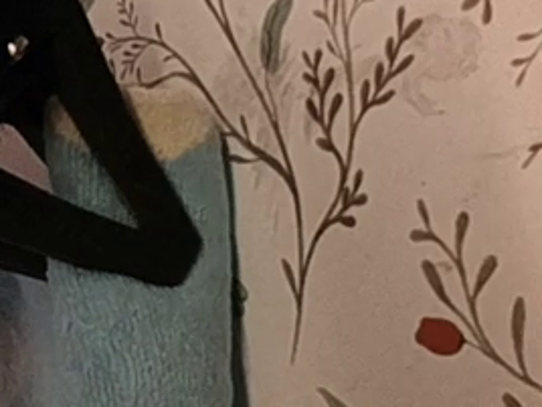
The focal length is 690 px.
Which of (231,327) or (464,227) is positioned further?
(231,327)

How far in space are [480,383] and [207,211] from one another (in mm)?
81

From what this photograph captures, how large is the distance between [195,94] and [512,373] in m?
0.121

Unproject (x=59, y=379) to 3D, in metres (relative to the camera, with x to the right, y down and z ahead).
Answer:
(-0.047, 0.040, 0.147)

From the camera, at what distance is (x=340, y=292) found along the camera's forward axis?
0.514 ft

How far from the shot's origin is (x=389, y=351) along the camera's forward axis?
14.6 cm

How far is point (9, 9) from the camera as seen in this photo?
0.141 meters

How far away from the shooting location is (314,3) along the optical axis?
0.173m

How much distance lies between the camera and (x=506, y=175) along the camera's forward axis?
13.3 centimetres

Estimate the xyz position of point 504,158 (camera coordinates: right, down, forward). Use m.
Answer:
(0.047, -0.008, 0.133)

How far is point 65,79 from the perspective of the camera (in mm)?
153

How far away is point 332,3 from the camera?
169 mm

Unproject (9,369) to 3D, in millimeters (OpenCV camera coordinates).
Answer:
(-99, 65, 246)

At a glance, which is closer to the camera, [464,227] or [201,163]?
[464,227]

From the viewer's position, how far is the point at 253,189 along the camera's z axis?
0.180 m

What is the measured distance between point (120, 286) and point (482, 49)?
0.312 ft

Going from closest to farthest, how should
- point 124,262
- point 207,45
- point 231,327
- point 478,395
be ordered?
point 478,395
point 124,262
point 231,327
point 207,45

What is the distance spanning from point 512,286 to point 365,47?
6.6cm

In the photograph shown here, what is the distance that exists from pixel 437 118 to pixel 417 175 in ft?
0.042

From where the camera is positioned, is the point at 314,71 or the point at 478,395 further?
the point at 314,71

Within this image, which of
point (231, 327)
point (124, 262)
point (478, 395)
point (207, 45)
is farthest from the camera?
point (207, 45)

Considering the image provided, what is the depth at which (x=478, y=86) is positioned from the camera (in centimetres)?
13.9

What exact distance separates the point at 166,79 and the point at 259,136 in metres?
0.047
